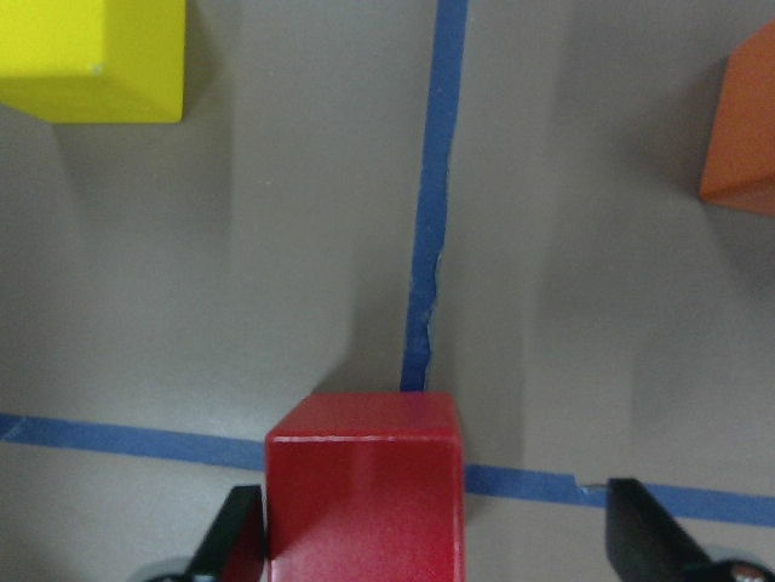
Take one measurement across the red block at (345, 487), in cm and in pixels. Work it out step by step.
Physical size ≈ 4.8 cm
Endpoints: (268, 487), (463, 487)
Size in the image = 463 − 268 = 195 px
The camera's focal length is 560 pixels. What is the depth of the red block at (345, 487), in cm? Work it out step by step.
Distance from the camera = focal length × physical size ÷ size in the image = 560 × 4.8 ÷ 195 = 13.8 cm
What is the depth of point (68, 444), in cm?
19.5
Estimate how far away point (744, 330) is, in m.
0.177
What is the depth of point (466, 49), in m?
0.182
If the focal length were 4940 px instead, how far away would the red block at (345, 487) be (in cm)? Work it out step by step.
Distance from the camera = focal length × physical size ÷ size in the image = 4940 × 4.8 ÷ 195 = 121.6 cm
